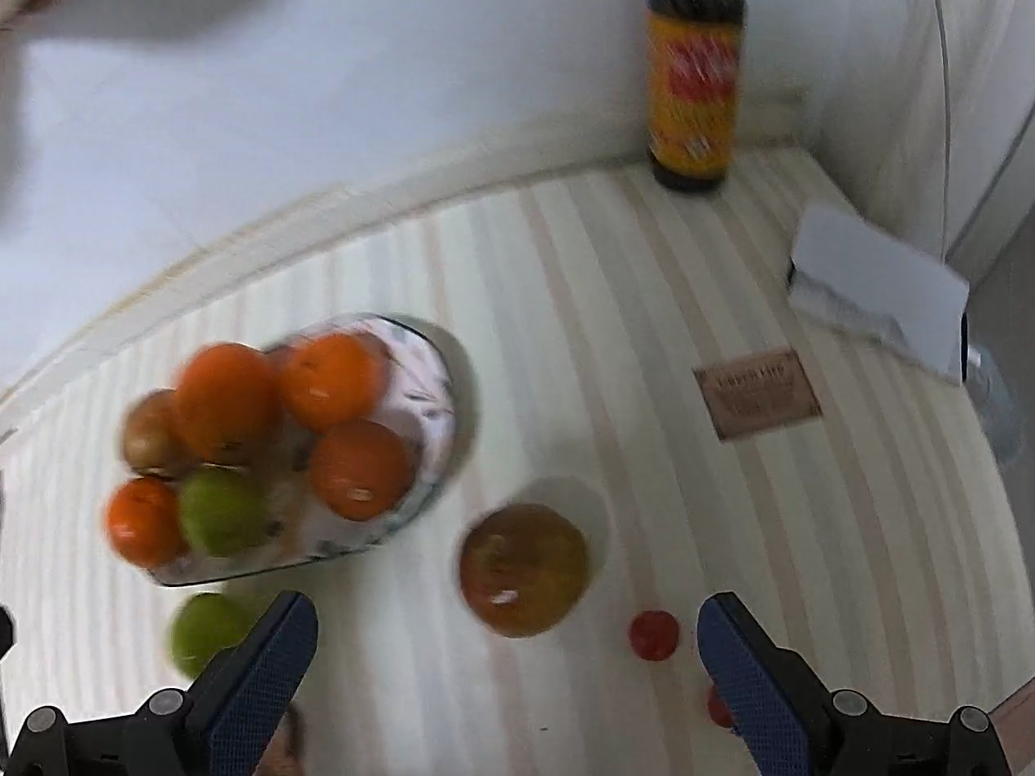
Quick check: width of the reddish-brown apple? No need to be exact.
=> 6 cm
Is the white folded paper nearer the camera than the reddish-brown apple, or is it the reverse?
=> the reddish-brown apple
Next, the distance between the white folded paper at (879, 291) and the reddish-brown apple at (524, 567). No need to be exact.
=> 29 cm
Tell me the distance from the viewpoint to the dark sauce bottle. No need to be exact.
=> 22 cm
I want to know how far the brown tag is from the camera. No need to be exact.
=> 27 cm
